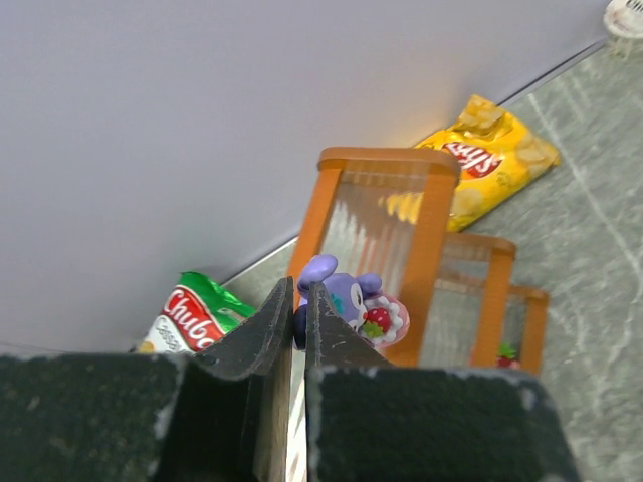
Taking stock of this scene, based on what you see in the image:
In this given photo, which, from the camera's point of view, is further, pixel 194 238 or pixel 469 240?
pixel 194 238

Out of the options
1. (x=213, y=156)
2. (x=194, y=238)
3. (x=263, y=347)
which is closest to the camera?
(x=263, y=347)

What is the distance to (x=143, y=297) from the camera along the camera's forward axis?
24.38 inches

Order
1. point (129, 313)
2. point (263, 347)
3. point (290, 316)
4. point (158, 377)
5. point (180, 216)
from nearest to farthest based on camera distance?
point (158, 377)
point (263, 347)
point (290, 316)
point (180, 216)
point (129, 313)

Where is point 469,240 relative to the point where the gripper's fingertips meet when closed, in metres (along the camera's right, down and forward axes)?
(0.145, -0.021, 0.217)

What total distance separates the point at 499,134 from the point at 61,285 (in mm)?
646

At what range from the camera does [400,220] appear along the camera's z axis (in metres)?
0.286

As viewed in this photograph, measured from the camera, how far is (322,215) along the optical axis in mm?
295

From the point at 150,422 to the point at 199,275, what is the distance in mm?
590

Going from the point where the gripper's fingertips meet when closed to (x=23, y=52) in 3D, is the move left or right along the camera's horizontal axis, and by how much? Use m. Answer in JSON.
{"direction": "left", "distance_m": 0.230}

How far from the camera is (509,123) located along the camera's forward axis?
0.565 meters

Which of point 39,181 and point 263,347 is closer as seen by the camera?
point 263,347

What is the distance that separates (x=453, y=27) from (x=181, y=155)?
356 mm

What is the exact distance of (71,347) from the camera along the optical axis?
2.080ft

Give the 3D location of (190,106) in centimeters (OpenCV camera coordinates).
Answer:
(-13.5, -14.2, 40.8)

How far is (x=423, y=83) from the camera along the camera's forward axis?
523mm

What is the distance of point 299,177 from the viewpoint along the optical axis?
563 mm

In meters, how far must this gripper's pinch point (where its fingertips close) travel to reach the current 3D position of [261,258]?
0.529

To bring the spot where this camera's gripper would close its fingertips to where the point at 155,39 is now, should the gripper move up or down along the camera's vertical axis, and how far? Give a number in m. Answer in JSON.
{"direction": "up", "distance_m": 0.198}

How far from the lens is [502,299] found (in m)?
0.351

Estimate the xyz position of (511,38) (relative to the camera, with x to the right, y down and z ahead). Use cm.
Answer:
(25.7, -27.5, 52.1)

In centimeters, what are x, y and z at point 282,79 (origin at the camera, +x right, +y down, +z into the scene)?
(-4.1, -17.9, 42.8)

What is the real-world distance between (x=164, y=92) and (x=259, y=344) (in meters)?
0.370

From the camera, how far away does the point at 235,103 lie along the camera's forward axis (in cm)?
42.7

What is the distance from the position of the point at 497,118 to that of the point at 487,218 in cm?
14.9

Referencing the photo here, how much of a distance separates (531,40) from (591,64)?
120mm

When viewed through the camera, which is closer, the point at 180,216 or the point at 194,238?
the point at 180,216
